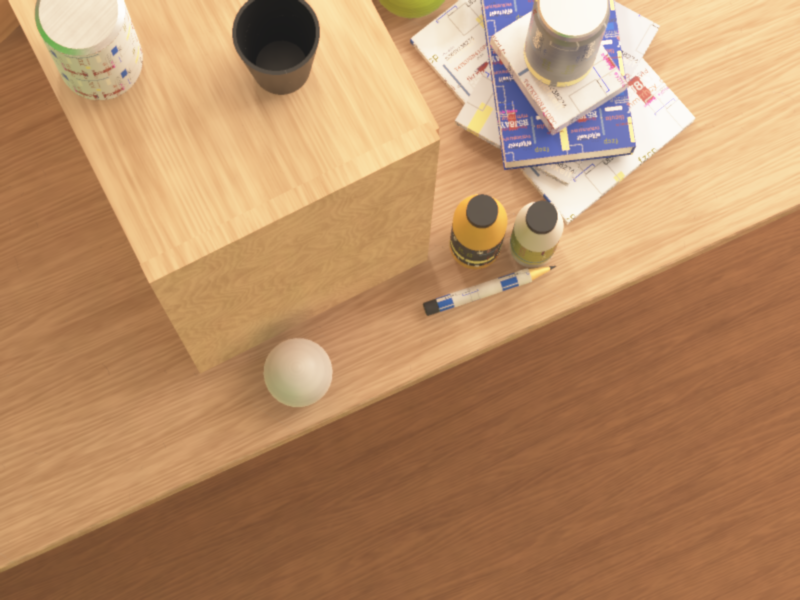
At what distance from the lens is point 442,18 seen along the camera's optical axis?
2076 millimetres

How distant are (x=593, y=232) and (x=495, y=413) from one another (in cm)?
75.0

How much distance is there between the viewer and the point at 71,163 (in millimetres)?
2056

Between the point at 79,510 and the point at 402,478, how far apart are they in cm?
81.7

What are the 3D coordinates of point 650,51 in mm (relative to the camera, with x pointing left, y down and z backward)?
(-255, -253, -2084)

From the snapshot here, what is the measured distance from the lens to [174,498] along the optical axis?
2736 mm

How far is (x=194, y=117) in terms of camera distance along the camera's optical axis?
1599 mm

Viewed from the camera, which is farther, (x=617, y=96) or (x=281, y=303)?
(x=617, y=96)

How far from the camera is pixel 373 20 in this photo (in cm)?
161.5

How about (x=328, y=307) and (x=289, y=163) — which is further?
(x=328, y=307)

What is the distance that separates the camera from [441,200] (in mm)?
2052

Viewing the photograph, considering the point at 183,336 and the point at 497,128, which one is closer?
the point at 183,336

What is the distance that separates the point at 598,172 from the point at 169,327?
455 millimetres

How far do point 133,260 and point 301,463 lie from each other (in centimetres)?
76.6

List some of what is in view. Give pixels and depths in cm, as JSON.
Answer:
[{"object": "marker", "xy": [483, 290], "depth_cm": 202.1}]

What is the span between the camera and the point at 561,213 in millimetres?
2040

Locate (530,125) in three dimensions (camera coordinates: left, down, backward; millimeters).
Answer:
(-128, -171, -2009)

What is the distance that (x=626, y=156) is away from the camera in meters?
2.050
